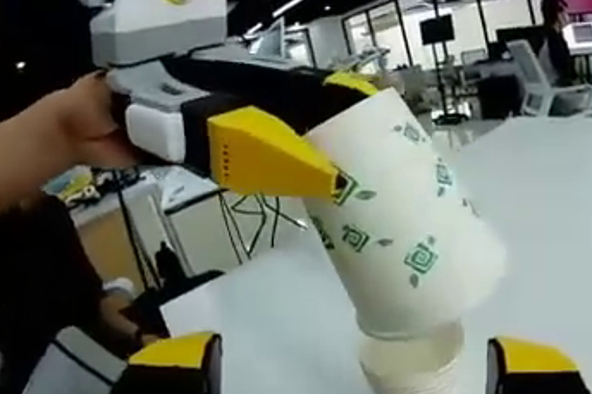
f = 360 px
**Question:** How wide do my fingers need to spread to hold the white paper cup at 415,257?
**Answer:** about 56 millimetres

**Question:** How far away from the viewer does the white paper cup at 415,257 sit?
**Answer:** about 123 millimetres

